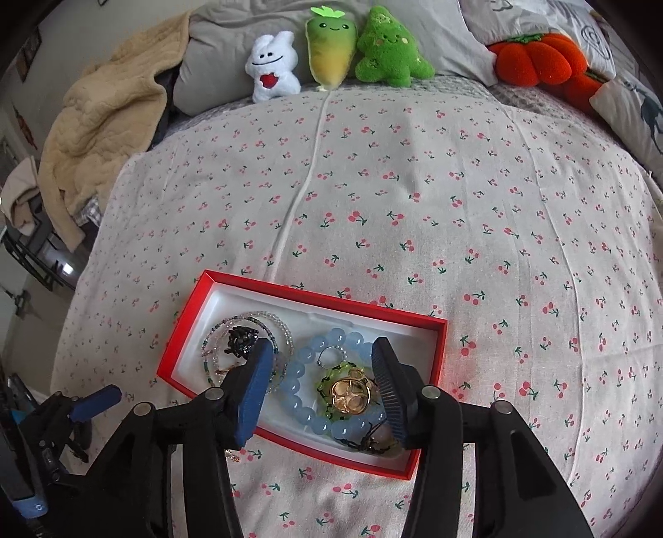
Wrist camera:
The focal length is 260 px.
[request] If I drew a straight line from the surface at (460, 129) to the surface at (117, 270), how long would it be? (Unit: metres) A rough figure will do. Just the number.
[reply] 0.56
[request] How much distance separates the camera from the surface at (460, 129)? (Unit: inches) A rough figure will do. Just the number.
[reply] 10
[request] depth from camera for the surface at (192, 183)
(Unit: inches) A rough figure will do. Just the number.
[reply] 14
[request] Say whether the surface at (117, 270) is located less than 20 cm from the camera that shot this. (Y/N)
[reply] N.
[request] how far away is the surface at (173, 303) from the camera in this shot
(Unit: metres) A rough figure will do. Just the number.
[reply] 0.24
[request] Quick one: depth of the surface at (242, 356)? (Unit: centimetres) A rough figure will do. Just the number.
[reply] 16
